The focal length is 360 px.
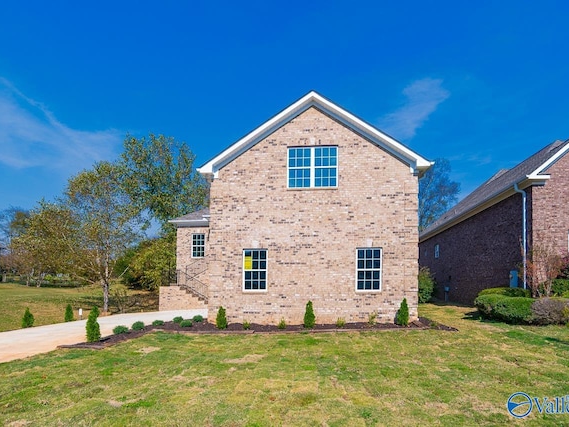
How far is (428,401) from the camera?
18.2 ft

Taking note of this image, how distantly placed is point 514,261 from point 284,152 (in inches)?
451

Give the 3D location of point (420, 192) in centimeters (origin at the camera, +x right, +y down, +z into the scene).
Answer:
(1628, -253, 4349)

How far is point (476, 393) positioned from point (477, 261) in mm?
15690

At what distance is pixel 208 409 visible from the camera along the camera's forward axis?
206 inches

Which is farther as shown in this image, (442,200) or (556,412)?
(442,200)

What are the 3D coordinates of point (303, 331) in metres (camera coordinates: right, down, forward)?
(0.61, 3.80, 11.71)

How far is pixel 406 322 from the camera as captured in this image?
39.4ft

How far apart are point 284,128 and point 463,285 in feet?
49.9

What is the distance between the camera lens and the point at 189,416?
4999 millimetres

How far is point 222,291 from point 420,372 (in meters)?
7.70

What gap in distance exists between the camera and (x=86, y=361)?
817 cm

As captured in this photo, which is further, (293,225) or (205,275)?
(205,275)

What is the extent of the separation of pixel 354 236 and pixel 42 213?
18.8 m

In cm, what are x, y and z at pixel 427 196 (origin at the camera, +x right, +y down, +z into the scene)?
(1718, -205, 4365)

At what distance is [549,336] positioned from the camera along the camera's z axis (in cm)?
1034

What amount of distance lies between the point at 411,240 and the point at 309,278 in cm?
377

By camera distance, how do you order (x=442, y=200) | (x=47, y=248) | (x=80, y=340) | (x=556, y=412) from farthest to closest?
(x=442, y=200), (x=47, y=248), (x=80, y=340), (x=556, y=412)

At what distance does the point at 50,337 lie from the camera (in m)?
11.6

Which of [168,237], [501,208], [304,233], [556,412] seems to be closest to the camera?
[556,412]

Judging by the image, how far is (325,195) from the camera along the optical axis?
13.0 m

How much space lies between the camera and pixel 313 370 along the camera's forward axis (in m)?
7.26

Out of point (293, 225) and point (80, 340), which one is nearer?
point (80, 340)
